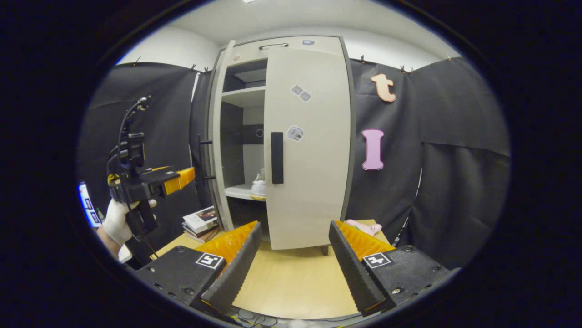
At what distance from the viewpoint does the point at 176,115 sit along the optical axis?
78.5cm

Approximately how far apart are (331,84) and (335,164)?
0.281 meters

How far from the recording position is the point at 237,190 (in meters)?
0.599

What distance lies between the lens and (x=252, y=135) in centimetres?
76.2

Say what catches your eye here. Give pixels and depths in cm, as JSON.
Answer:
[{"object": "pink soft toy", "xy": [363, 226], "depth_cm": 67.7}, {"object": "cabinet", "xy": [282, 140], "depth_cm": 36.7}]

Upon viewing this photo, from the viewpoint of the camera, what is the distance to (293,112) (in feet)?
1.208

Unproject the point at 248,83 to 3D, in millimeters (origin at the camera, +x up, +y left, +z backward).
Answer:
(541, 248, -667)

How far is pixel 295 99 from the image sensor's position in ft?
1.184

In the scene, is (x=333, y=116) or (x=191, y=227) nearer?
(x=333, y=116)

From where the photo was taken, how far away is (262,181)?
0.492 m

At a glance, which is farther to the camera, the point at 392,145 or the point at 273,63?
the point at 392,145

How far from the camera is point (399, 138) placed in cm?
83.0

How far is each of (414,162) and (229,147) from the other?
1251 mm

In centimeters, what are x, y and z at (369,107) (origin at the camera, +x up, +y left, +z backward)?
(48.7, -55.1, -85.0)

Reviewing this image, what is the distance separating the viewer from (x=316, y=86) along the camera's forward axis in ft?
1.172

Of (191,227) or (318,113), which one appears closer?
(318,113)

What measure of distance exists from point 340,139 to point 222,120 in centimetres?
49.5

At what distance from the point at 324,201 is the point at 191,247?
712mm
